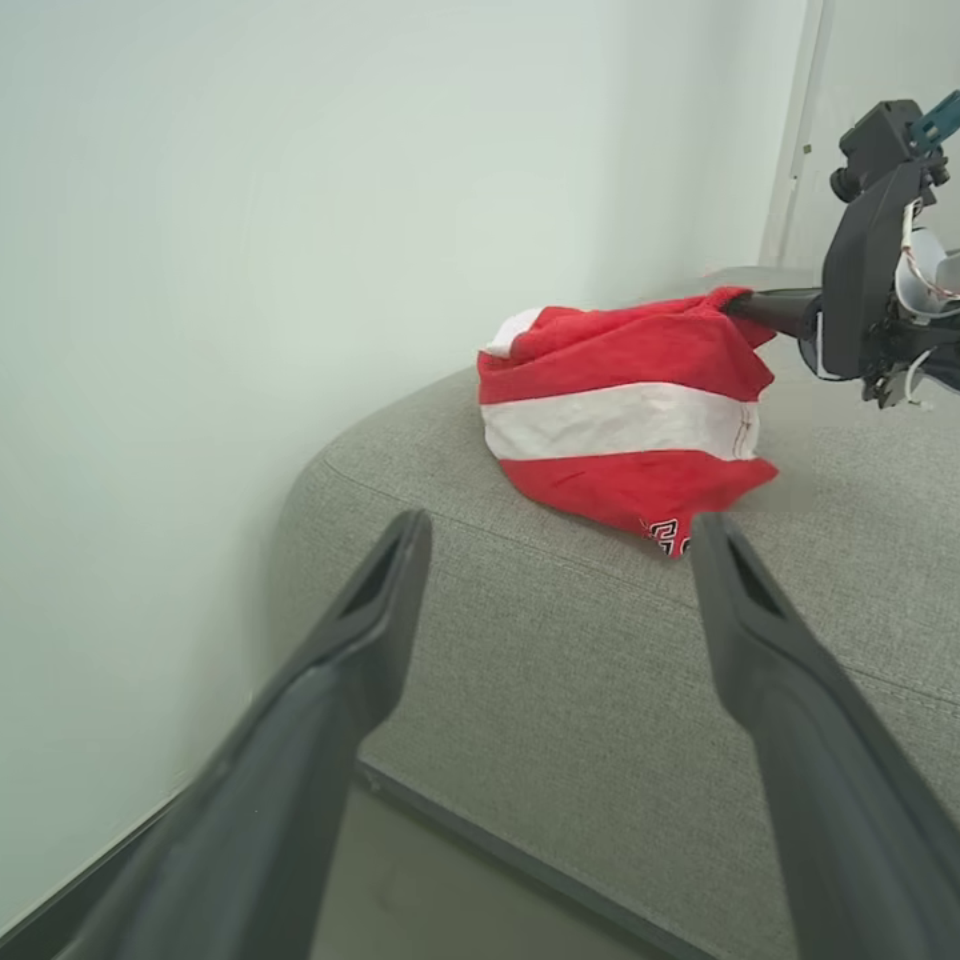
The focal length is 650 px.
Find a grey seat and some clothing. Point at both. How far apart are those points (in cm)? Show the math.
Grey seat: at (903, 599), depth ≈ 33.1 cm
Clothing: at (624, 400), depth ≈ 34.7 cm
Gap in the image plane ≈ 17.8 cm
Depth gap = 34.7 - 33.1 = 1.6 cm
Straight-line distance = √(gap in the image plane² + depth gap²) = √(17.8² + 1.6²) = 17.9 cm
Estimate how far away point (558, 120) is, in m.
0.643
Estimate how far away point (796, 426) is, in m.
0.468
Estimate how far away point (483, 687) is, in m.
0.382
